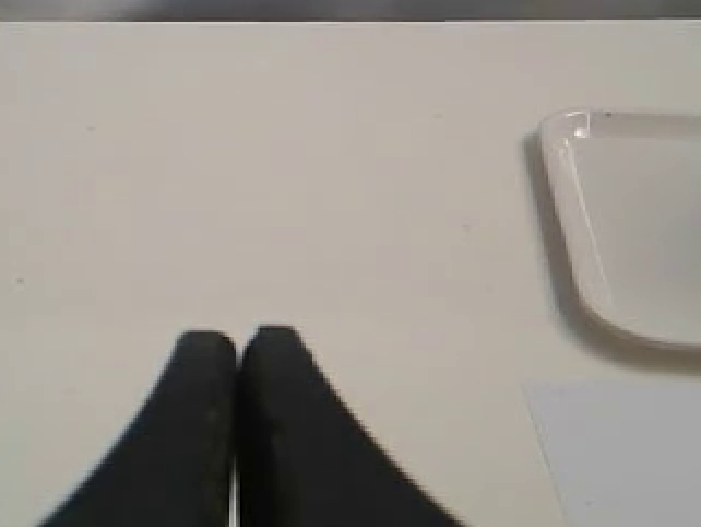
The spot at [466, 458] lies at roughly 39 cm from the camera.
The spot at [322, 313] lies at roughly 45 cm from the camera.
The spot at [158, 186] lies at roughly 52 cm from the camera.
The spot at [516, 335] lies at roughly 44 cm from the camera.
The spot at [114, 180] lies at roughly 53 cm from the camera.
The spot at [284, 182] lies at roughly 53 cm from the camera.
